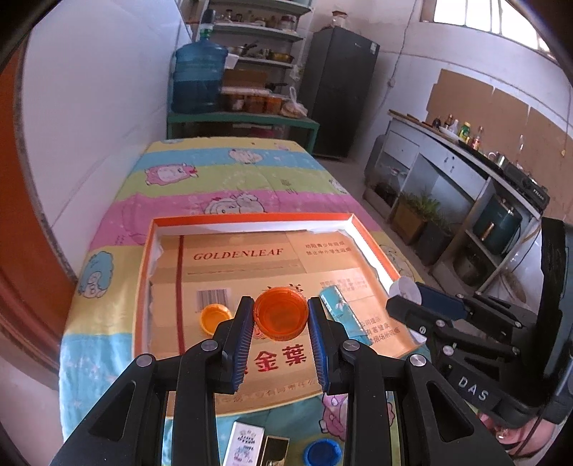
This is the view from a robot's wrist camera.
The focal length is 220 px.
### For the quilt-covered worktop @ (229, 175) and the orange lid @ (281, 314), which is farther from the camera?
The quilt-covered worktop.

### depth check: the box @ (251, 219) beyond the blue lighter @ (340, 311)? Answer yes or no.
Yes.

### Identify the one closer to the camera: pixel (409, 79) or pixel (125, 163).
Pixel (125, 163).

